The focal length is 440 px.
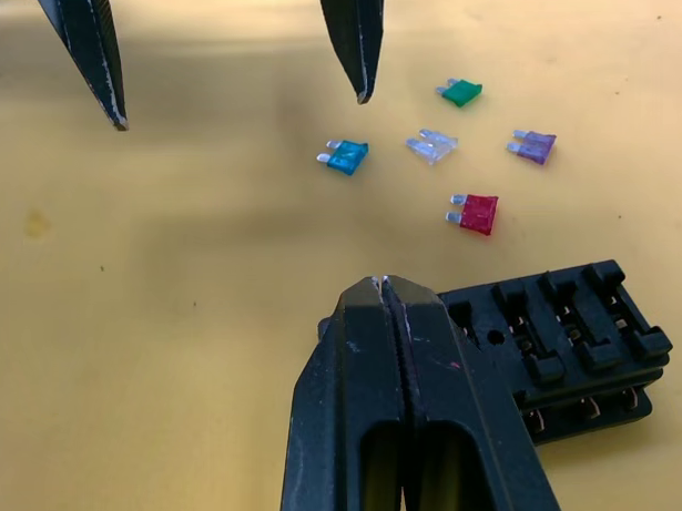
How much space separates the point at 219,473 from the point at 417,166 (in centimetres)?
14.6

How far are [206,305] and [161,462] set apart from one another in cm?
5.2

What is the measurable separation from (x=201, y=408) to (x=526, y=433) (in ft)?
0.342

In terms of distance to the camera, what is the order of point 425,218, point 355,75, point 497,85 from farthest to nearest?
point 497,85, point 425,218, point 355,75

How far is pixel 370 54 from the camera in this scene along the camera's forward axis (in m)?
0.139

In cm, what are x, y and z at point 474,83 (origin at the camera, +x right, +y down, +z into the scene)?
(7.3, -9.4, 23.5)

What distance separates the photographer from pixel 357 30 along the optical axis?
0.444 ft

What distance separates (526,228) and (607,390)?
83 mm

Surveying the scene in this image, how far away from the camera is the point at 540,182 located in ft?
0.641

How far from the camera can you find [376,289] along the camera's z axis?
0.087m

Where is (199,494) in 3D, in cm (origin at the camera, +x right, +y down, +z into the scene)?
(-4.0, 6.7, 12.0)

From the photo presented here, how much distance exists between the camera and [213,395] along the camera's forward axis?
13.6 centimetres

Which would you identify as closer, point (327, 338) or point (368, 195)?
point (327, 338)

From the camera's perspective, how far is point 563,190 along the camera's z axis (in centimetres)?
19.3

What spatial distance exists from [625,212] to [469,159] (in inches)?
2.78

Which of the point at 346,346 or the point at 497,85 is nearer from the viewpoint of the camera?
the point at 346,346

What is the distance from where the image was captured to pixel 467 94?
0.730 ft

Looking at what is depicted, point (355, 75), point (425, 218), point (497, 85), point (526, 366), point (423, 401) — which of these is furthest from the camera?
point (497, 85)

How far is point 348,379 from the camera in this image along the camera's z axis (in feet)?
0.204

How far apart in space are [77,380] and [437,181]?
6.22 inches

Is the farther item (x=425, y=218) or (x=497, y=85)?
(x=497, y=85)

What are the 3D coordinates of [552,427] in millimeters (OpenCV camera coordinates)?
(60, 49, 122)

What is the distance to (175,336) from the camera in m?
0.147
